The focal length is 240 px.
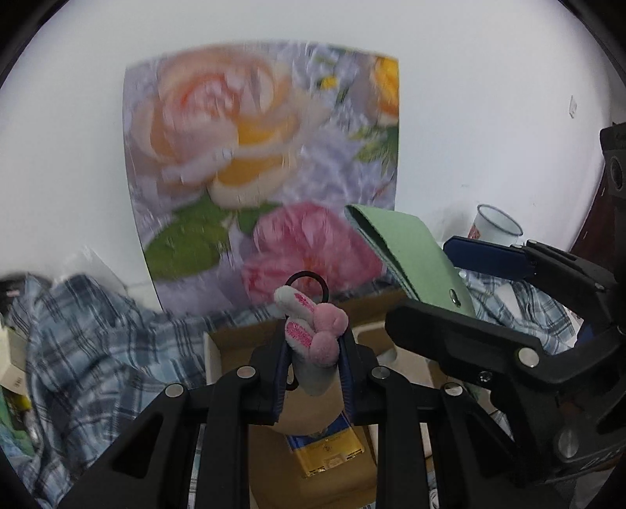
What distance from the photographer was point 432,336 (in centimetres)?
6.8

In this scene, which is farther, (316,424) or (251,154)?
(251,154)

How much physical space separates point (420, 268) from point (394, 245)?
16 mm

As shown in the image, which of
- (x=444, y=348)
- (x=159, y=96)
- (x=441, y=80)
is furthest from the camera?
(x=441, y=80)

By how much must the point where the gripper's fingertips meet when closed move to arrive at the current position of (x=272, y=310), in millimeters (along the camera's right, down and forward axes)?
(-47, 20, 144)

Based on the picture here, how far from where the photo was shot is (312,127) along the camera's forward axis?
21.0 cm

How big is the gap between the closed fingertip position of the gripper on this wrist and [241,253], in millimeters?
148

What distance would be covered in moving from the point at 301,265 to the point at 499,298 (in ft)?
0.94

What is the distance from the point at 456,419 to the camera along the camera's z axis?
1.94 inches

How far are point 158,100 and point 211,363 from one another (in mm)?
250

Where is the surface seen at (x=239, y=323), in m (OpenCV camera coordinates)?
(-0.083, 0.067, 0.260)

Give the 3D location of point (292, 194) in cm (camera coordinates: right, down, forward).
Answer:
(-2.1, -7.0, 23.7)

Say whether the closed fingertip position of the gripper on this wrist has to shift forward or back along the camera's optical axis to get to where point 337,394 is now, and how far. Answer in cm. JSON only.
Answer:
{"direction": "forward", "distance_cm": 4.1}

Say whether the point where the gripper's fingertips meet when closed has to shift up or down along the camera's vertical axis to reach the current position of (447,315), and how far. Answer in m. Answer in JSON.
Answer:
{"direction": "up", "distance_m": 0.019}

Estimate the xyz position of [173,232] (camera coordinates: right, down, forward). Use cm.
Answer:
(-14.2, -3.2, 21.6)

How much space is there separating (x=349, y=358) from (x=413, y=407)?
0.109 feet

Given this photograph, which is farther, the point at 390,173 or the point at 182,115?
the point at 390,173

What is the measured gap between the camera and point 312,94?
194 mm

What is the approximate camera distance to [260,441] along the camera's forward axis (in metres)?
0.16

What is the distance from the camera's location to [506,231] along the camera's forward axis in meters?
0.31

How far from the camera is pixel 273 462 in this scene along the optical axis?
0.496 ft

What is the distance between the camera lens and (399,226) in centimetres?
10.4

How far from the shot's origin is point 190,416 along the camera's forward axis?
0.196 ft

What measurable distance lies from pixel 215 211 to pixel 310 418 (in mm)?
205

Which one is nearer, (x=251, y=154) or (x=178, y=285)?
(x=251, y=154)

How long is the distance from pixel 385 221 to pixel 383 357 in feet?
0.50

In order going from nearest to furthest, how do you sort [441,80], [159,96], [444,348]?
[444,348], [159,96], [441,80]
